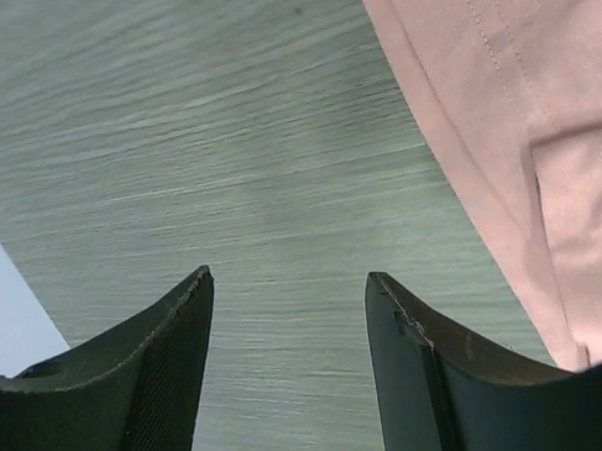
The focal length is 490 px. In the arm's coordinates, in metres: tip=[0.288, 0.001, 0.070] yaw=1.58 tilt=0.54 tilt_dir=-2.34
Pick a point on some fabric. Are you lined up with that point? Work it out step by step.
Fabric: pixel (540, 41)
Going straight down, the gripper lands at: (349, 204)
Error right in the picture ~ 0.056 m
Error up in the picture ~ 0.066 m
Picture right, in the arm's axes = (cos(yaw), sin(yaw)) = (cos(1.58), sin(1.58)) = (-0.009, 1.000)
Picture up, in the arm's axes = (-sin(yaw), cos(yaw)) = (-1.000, -0.009)
Move = error right * picture right + error up * picture up = 0.056 * (-0.009, 1.000) + 0.066 * (-1.000, -0.009) = (-0.067, 0.055) m
New position = tip + move = (0.288, 0.001) + (-0.067, 0.055) = (0.221, 0.056) m
Distance to move = sqrt((-0.067)**2 + 0.055**2) = 0.087 m
Lined up (within 0.02 m)? 0.087 >= 0.02, so no
